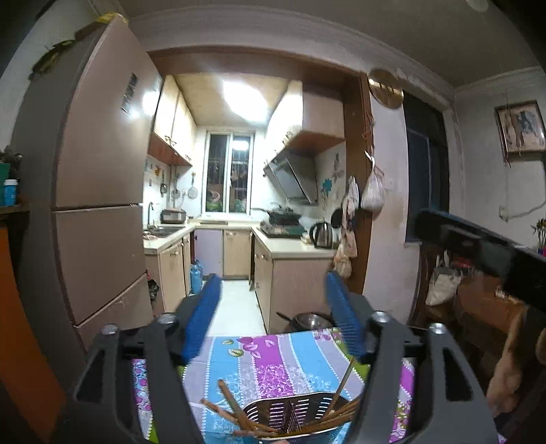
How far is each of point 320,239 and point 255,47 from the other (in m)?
1.480

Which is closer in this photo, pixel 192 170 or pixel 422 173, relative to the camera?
pixel 422 173

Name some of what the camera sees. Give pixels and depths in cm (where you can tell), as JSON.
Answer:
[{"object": "flowered tablecloth", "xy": [273, 355], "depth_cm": 49.0}, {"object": "wooden chair", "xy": [477, 307]}, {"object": "dark pan", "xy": [310, 321], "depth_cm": 143.2}, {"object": "tall fridge", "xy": [99, 191], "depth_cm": 51.2}, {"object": "slotted metal utensil holder", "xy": [293, 415]}]

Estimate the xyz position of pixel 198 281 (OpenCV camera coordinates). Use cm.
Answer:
(-90.4, 66.4, 235.3)

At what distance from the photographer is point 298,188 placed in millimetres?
2205

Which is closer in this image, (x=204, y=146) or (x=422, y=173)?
(x=422, y=173)

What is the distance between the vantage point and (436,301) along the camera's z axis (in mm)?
1224

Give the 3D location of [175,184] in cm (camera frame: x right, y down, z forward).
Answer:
(-150.5, -64.4, 292.1)

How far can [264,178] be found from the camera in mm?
3238

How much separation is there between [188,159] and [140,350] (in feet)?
9.680

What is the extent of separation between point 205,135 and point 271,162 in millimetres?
1306

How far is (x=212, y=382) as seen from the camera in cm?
36.8

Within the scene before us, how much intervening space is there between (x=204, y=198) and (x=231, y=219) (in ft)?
1.859

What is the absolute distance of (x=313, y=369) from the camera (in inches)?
16.86

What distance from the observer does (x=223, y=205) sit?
3289 millimetres

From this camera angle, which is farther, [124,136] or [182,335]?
[124,136]

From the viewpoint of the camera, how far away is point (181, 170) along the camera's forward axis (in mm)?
2917

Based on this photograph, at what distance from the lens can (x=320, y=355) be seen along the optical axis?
48.5 centimetres
